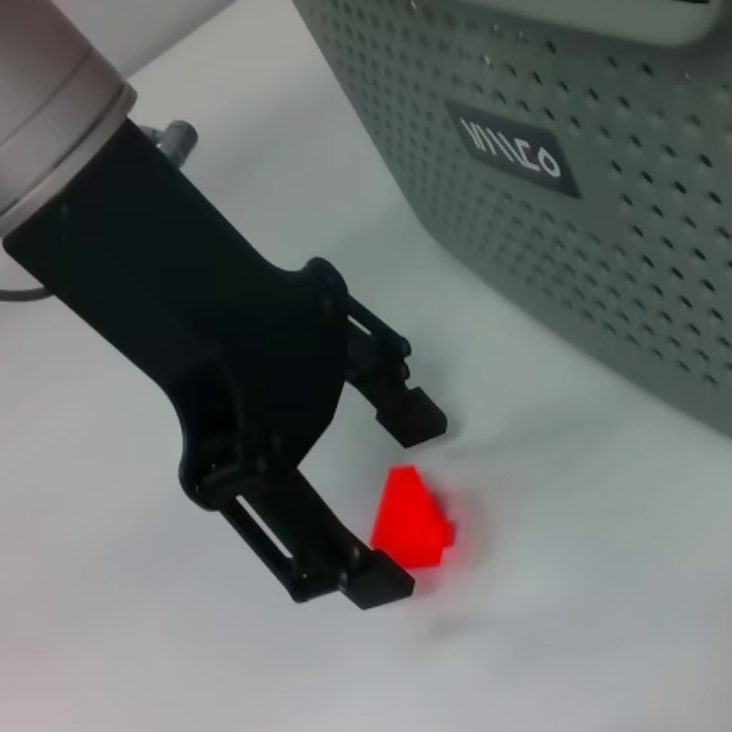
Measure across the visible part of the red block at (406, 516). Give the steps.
Real span ≈ 2.5 cm
Opposite edges: (379, 509), (454, 529)
Apparent span = √((454 − 379)² + (529 − 509)²) = 78 px
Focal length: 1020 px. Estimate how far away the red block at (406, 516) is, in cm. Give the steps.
Depth = focal length × real span ÷ apparent span = 1020 × 2.5 ÷ 78 = 32.7 cm
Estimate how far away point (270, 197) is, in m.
0.528
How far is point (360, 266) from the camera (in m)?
0.452
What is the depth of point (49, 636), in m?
0.381
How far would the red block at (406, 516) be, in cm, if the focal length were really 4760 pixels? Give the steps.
Depth = focal length × real span ÷ apparent span = 4760 × 2.5 ÷ 78 = 152.6 cm
